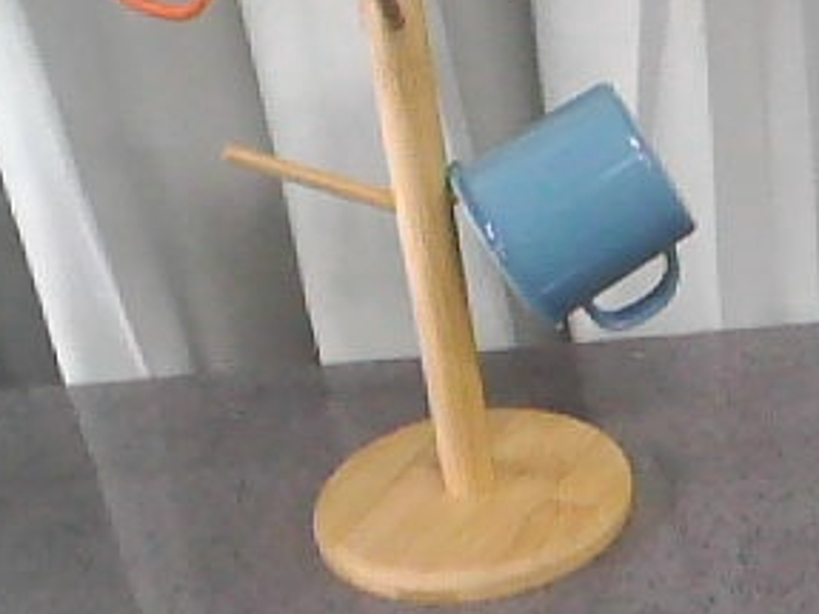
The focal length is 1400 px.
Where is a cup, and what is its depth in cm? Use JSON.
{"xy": [575, 204], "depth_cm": 49.8}
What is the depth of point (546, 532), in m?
0.546
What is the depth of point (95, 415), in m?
0.704
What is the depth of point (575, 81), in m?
0.658
